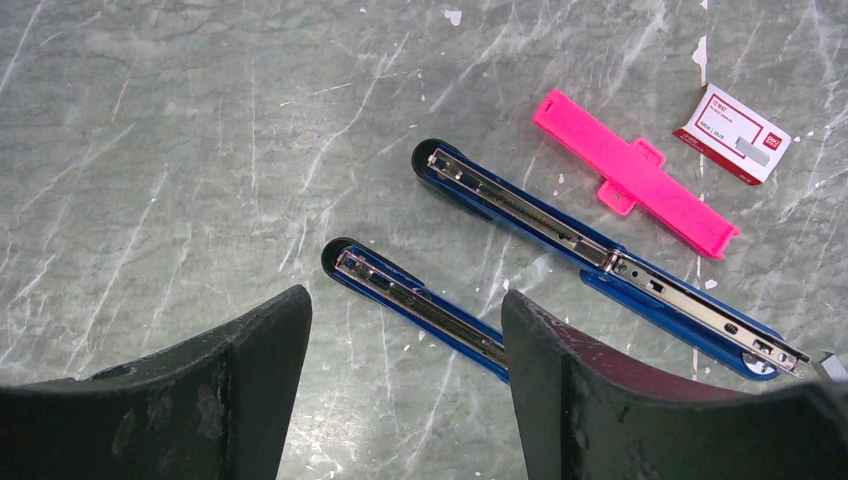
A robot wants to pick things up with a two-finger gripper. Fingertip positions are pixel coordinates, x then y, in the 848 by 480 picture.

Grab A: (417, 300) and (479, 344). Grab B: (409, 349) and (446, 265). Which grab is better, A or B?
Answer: B

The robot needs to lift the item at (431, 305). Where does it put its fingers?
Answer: [[398, 331], [435, 269]]

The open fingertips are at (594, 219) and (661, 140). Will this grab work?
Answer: Yes

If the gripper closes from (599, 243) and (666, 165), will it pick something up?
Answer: No

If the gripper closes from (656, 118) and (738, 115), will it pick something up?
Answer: No

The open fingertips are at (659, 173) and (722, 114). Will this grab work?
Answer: No

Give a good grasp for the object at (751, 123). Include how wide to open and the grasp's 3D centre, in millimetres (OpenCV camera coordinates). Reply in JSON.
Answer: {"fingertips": [[705, 172], [749, 101]], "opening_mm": 61, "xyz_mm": [214, -74, 300]}

